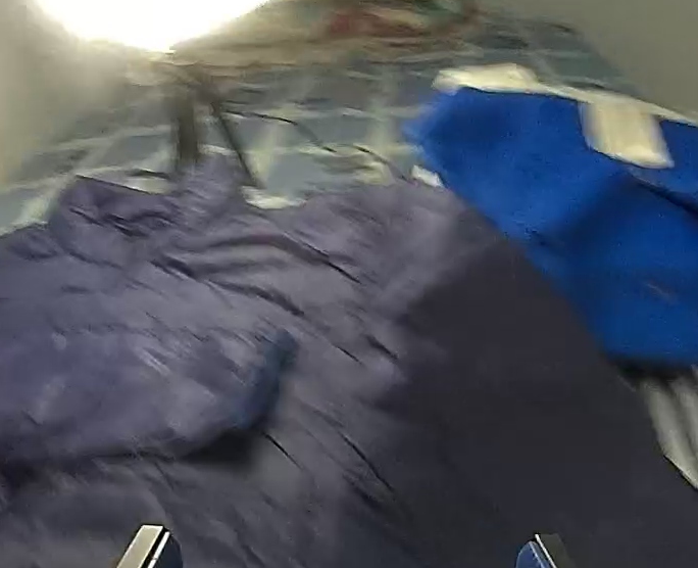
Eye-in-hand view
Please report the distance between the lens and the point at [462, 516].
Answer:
30.6 cm
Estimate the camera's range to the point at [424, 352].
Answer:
35.6 cm
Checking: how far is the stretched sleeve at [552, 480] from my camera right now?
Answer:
31.0 cm
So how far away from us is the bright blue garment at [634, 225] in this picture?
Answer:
41.6 cm
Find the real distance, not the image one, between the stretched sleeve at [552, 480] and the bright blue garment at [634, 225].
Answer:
20.5 cm
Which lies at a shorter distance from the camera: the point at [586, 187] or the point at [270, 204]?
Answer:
The point at [586, 187]
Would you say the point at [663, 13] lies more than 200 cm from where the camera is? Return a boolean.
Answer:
False
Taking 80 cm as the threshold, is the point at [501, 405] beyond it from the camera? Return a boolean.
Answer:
False
